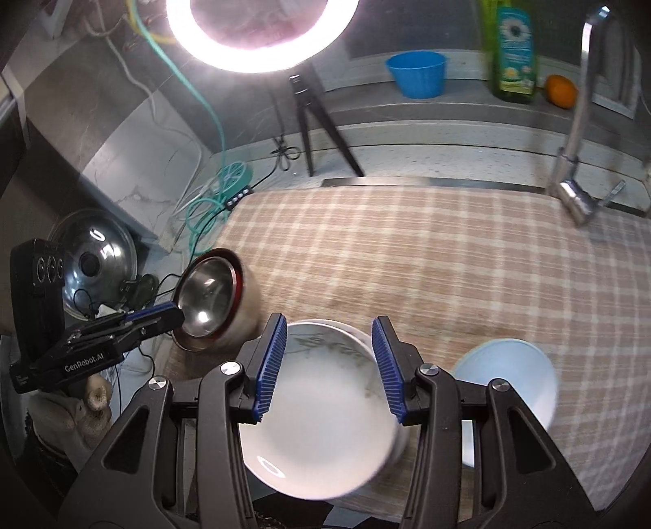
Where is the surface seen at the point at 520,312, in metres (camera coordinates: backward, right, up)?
(-0.205, 0.208, -0.059)

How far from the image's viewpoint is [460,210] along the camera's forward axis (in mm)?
293

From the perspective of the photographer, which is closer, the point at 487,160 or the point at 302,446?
the point at 302,446

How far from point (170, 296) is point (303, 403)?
1.361 feet

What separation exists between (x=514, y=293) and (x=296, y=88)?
399 millimetres

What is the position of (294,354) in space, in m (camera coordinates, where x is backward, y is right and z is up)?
(-0.252, -0.035, -0.102)

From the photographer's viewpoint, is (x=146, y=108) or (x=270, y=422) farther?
(x=146, y=108)

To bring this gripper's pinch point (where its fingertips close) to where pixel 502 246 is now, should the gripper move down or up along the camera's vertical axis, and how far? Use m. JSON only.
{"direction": "up", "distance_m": 0.050}

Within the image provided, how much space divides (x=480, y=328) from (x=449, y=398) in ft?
0.659

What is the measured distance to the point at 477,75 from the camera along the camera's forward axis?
0.332m

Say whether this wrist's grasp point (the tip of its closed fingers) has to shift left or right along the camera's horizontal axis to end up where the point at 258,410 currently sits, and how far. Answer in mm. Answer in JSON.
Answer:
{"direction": "left", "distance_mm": 21}

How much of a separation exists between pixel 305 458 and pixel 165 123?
744 mm

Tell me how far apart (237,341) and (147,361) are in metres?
0.347

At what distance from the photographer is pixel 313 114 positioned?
0.348m

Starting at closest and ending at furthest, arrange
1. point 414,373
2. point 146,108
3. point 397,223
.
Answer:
point 414,373 → point 397,223 → point 146,108

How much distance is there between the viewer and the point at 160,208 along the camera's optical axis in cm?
53.2

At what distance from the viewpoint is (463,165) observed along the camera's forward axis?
0.363 metres

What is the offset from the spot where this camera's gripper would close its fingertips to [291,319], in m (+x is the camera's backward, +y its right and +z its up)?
(-0.180, -0.046, -0.041)

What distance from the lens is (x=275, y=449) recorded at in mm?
204

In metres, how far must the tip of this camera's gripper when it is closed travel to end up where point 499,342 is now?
0.147

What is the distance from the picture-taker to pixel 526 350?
0.148m

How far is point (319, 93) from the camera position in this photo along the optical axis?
475 millimetres

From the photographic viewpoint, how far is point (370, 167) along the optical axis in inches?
17.15

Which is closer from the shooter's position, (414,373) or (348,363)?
(414,373)

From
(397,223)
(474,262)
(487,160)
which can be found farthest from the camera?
(487,160)

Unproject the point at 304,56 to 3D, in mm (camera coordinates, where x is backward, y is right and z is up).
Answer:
(-256, -29, 270)

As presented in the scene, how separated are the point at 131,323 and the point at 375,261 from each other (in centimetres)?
26.8
